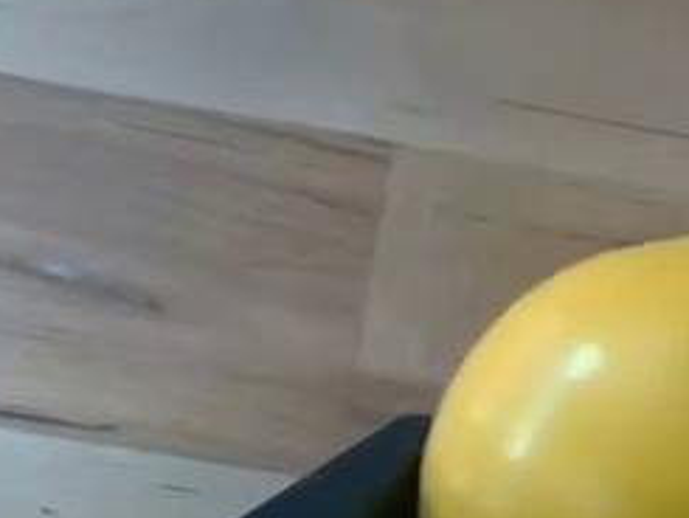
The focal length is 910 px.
[INFO] sensor-to-spot at (530, 251) distance (millimeters): 118
[INFO] the spot at (223, 7) distance to camera (millimeters): 127
[INFO] camera range to the spot at (546, 150) (millimeters): 118
[INFO] the spot at (181, 339) depth (from camera) (millimeters): 125
[INFO] the spot at (181, 339) / the spot at (282, 99) distance (millimeters): 34
[INFO] distance between the spot at (530, 251) and the spot at (147, 415) (millimeters): 53
[INFO] depth of the spot at (282, 99) (millimeters): 125
[INFO] Distance (the spot at (546, 150), the spot at (223, 7)) (millimeters): 46
